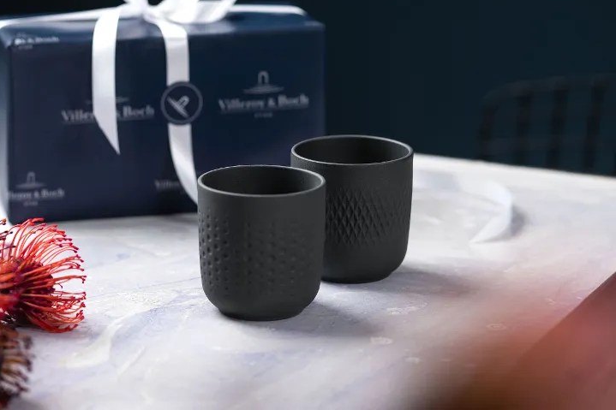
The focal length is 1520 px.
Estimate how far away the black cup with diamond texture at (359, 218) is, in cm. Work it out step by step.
Edges: (351, 135), (351, 283)
Actual size: about 9.5 cm
Size in the image = 283 - 135 = 148 px
Depth = focal length * actual size / size in the image = 1520 * 9.5 / 148 = 97.6 cm
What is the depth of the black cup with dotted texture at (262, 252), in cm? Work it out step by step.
Edges: (261, 164), (261, 320)
Actual size: about 9.3 cm
Size in the image = 320 - 164 = 156 px
Depth = focal length * actual size / size in the image = 1520 * 9.3 / 156 = 90.6 cm
